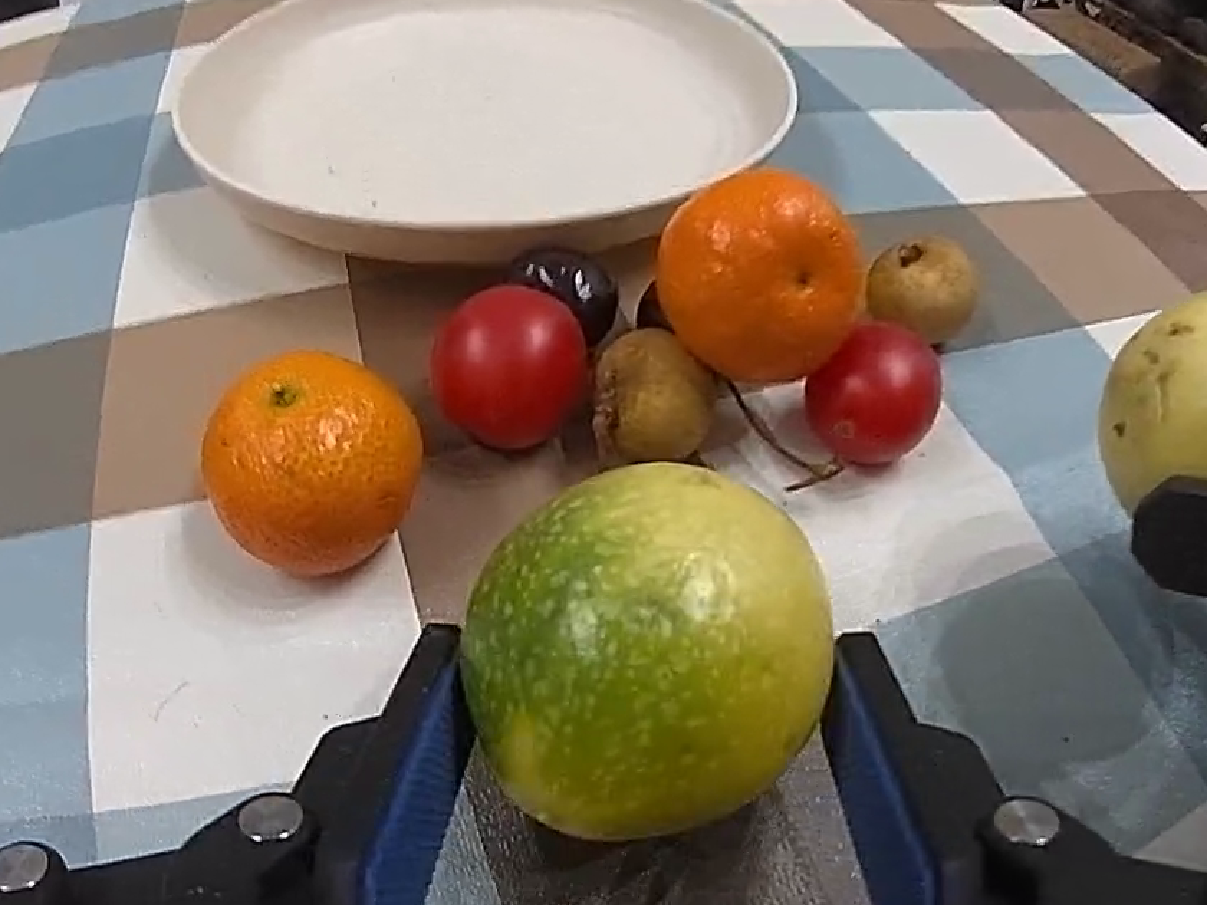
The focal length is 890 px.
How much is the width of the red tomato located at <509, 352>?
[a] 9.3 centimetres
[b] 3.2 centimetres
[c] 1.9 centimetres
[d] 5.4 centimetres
[b]
